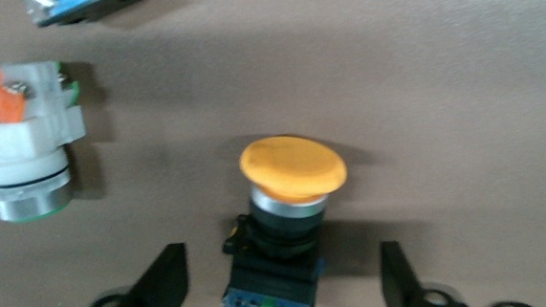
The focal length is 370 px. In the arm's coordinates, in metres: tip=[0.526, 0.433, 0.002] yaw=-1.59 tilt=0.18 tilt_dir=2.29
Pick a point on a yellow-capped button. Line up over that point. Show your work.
Yellow-capped button: at (284, 221)
Spot straight below the gripper: (283, 251)
Offset right in the image ≈ 0.004 m
Offset up in the image ≈ 0.028 m
Image right, in the arm's axes = (cos(yaw), sin(yaw)) = (cos(-1.59), sin(-1.59)) = (-0.019, -1.000)
Image up, in the arm's axes = (-sin(yaw), cos(yaw)) = (1.000, -0.019)
Move = offset right × image right + offset up × image up = 0.004 × (-0.019, -1.000) + 0.028 × (1.000, -0.019) = (0.028, -0.005) m
Target = tip + move = (0.526, 0.433) + (0.028, -0.005) = (0.554, 0.428) m
Length of the move = √(0.028² + (-0.005)²) = 0.028 m
Lined up before the move (within 0.02 m)? 0.028 ≥ 0.02, so no
